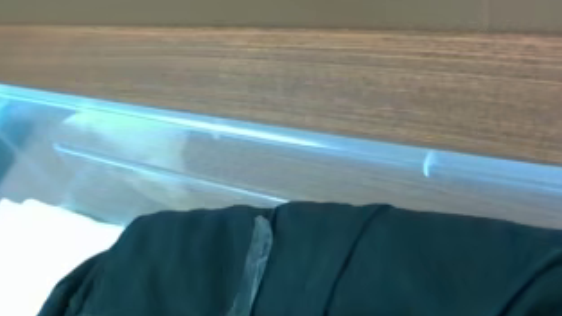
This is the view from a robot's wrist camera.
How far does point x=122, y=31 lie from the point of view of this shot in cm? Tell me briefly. Seen from the camera, point x=122, y=31 lies at a depth of 52.9cm.
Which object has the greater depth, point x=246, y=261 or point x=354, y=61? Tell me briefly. Between point x=246, y=261 and point x=354, y=61, the greater distance from the camera belongs to point x=354, y=61.
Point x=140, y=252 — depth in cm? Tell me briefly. Point x=140, y=252 is at a depth of 23.7cm.
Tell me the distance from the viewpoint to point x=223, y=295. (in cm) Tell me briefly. Point x=223, y=295 is at a depth of 20.7cm.
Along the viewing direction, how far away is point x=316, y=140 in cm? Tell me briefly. The depth of point x=316, y=140 is 20.3cm.
